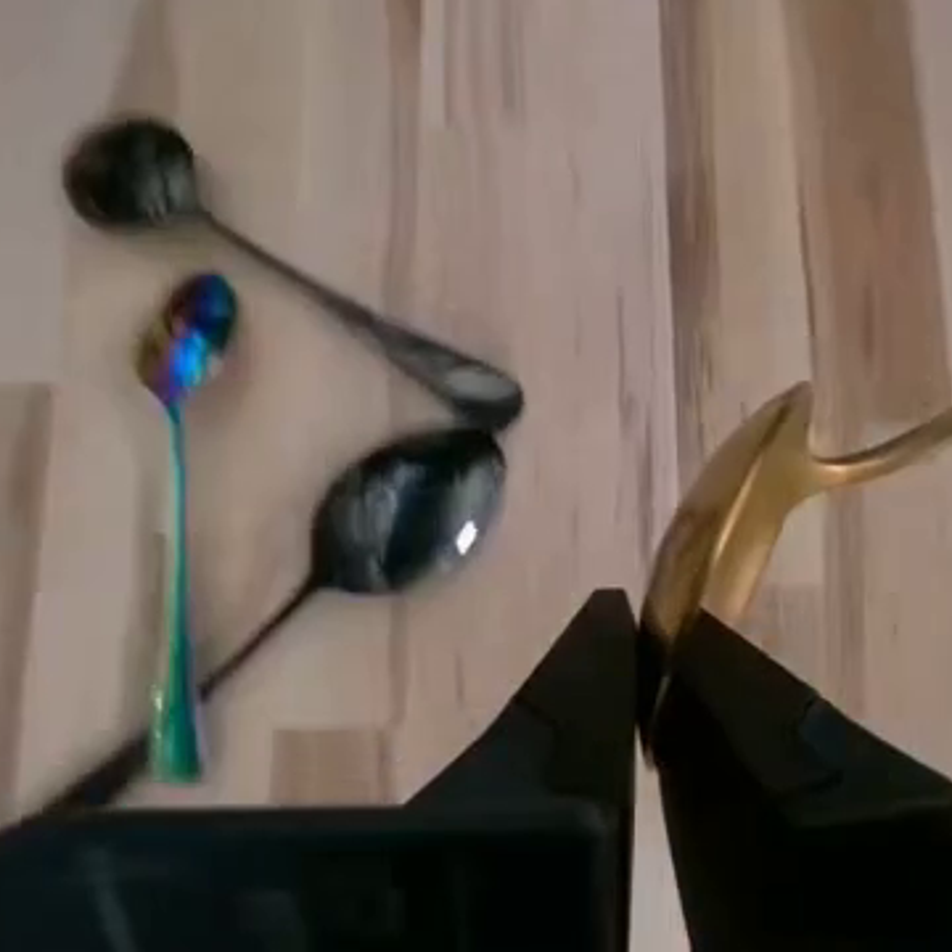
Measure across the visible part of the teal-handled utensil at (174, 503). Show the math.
True span ≈ 16.7 cm
Edges: (154, 775), (191, 279)
Apparent span = √((191 − 154)² + (775 − 279)²) = 497 px
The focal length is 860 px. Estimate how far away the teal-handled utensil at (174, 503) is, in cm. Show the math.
Depth = focal length × true span / apparent span = 860 × 16.7 / 497 = 28.9 cm
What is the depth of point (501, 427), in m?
0.286
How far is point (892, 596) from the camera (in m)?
0.264
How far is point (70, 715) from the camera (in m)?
0.283
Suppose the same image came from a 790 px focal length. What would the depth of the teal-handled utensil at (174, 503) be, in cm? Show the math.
Depth = focal length × true span / apparent span = 790 × 16.7 / 497 = 26.5 cm
